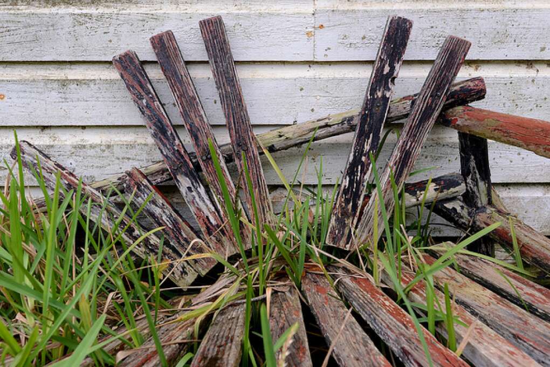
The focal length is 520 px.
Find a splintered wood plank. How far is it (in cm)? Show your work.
Position in the image: (307, 131)
Edge pixels: (37, 201), (484, 85)
Span in pixels = √((484 − 37)² + (201 − 85)²) = 462 px
Actual span ≈ 112.0 cm
Distance from the camera = focal length × actual span / span in pixels = 520 × 112.0 / 462 = 126.1 cm
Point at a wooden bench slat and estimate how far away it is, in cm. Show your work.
Position in the image: (369, 131)
Edge pixels: (336, 245), (400, 18)
Span in pixels = √((400 − 336)² + (245 − 18)²) = 236 px
Actual span ≈ 54.4 cm
Distance from the camera = focal length × actual span / span in pixels = 520 × 54.4 / 236 = 119.9 cm
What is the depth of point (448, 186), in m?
1.246
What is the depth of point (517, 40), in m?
1.264
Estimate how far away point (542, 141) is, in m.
0.931
